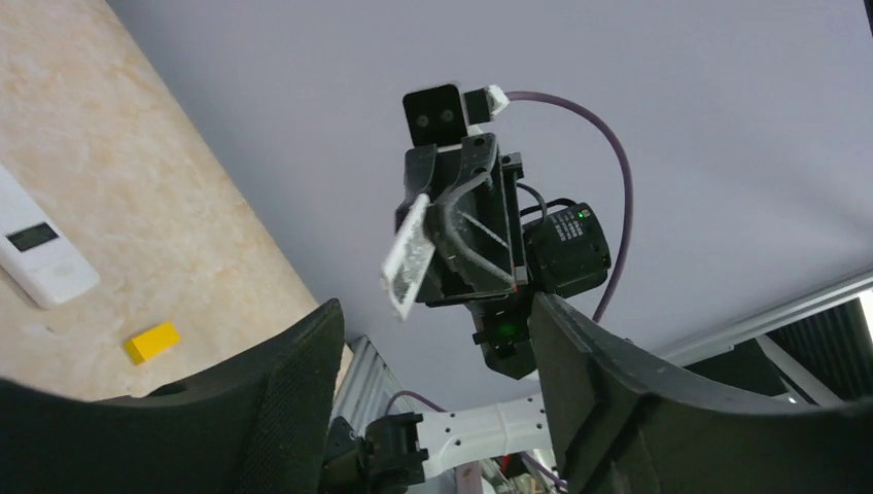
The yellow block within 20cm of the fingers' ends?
No

